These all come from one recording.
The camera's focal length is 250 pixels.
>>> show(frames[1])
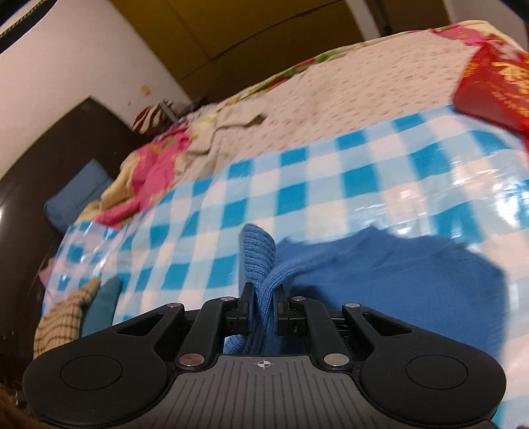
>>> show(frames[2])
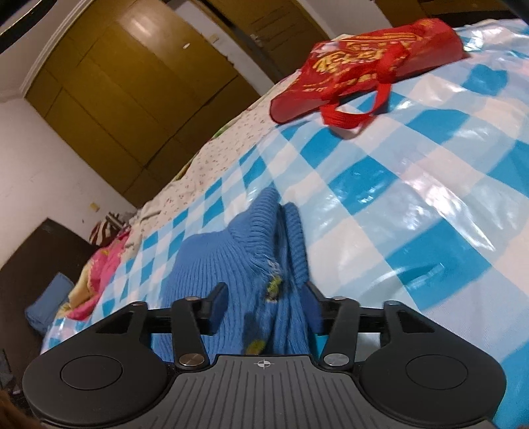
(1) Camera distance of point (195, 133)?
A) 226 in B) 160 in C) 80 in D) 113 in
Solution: C
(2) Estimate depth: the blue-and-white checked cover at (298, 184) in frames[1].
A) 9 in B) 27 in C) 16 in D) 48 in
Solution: C
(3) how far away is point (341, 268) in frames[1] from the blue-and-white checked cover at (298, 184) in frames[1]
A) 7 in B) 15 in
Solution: A
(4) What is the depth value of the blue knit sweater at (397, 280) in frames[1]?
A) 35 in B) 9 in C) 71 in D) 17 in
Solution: B
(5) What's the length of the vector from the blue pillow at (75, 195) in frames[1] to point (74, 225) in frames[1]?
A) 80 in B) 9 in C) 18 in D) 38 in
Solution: B
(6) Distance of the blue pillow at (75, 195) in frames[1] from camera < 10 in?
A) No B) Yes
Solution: A
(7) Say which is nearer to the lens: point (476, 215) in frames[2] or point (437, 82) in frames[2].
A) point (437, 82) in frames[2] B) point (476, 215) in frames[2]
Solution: B
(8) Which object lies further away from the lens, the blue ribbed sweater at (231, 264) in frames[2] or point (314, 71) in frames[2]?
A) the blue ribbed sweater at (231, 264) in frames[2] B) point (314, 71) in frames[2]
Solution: B
